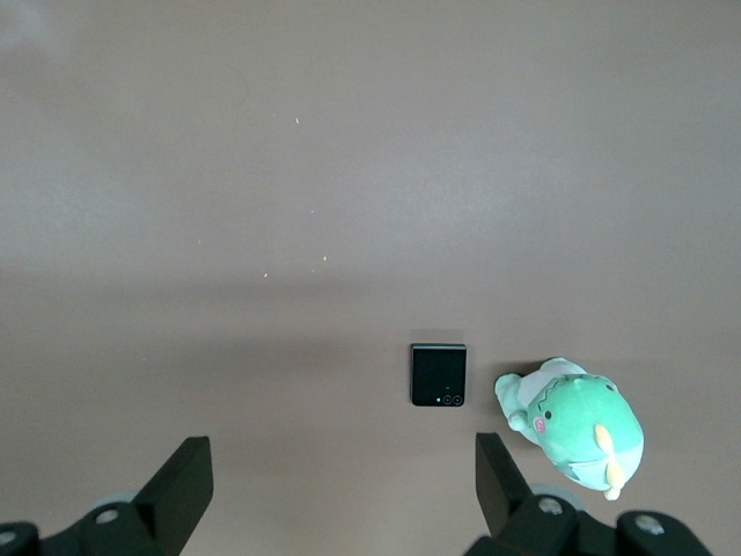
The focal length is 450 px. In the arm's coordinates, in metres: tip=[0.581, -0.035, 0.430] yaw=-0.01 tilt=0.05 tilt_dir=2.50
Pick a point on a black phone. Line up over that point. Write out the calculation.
Black phone: at (438, 364)
Going straight down, the gripper lands at: (374, 296)
Offset right in the image ≈ 0.082 m
Offset up in the image ≈ -0.089 m
Image right, in the arm's axes = (cos(yaw), sin(yaw)) = (cos(-0.01), sin(-0.01)) = (1.000, -0.010)
Image up, in the arm's axes = (-sin(yaw), cos(yaw)) = (0.010, 1.000)
Move = offset right × image right + offset up × image up = 0.082 × (1.000, -0.010) + (-0.089) × (0.010, 1.000) = (0.081, -0.090) m
Target = tip + move = (0.581, -0.035) + (0.081, -0.090) = (0.662, -0.125) m
Distance to move = √(0.081² + (-0.090)²) = 0.121 m
Lined up already (within 0.02 m)? 0.121 ≥ 0.02, so no
